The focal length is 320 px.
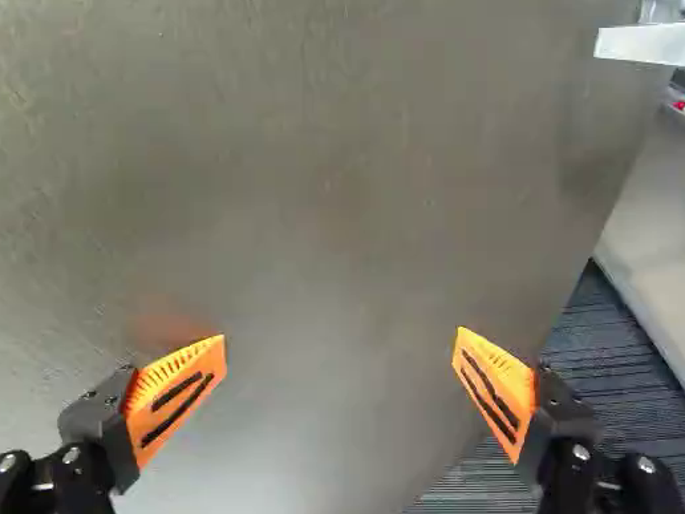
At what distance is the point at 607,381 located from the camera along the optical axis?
880mm

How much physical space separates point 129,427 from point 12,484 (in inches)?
1.27

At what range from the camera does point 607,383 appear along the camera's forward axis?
87.8 cm

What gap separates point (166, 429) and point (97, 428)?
0.139 ft

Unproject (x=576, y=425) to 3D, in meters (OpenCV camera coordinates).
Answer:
(0.077, 0.056, 0.105)

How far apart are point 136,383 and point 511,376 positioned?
15.6cm

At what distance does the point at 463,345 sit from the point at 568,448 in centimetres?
6.8

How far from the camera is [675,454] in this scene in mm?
751

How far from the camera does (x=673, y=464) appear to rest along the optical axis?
731mm

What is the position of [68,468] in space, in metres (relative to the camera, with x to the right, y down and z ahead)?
(-0.083, 0.064, 0.088)

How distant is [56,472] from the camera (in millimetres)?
86

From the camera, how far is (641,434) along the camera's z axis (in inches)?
31.18

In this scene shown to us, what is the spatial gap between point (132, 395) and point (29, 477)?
0.036m

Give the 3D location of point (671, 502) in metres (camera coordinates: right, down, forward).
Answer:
(0.094, 0.071, 0.088)

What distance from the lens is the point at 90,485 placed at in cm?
8.6

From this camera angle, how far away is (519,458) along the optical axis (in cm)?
11.9

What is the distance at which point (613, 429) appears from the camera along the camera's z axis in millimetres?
809
